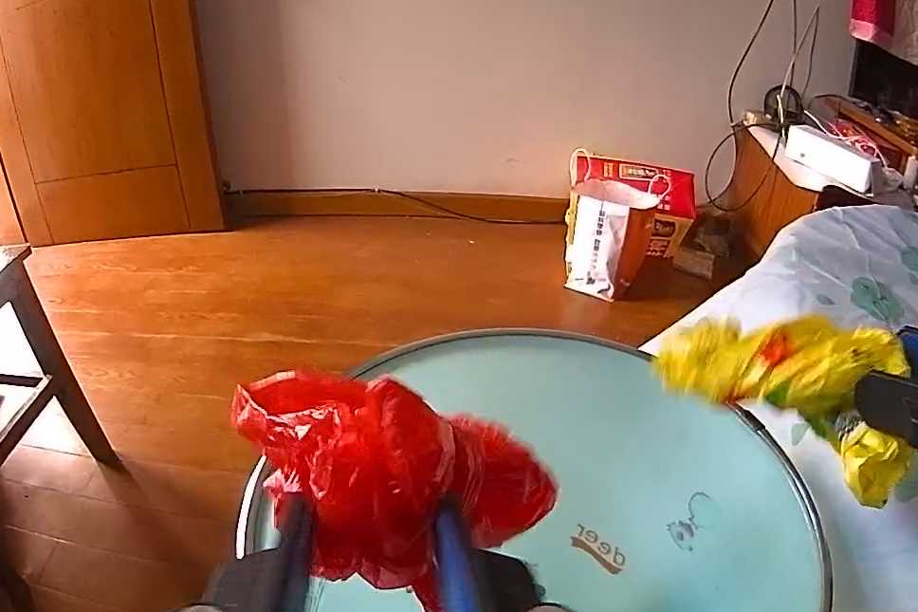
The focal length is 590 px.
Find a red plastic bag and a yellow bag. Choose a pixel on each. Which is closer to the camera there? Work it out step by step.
Red plastic bag: at (369, 452), depth ≈ 11.6 cm
Yellow bag: at (806, 365), depth ≈ 13.8 cm
Comparison: 11.6 < 13.8
Closer: red plastic bag
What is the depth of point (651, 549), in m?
0.287
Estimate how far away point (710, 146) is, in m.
1.469
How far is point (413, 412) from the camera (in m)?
0.122
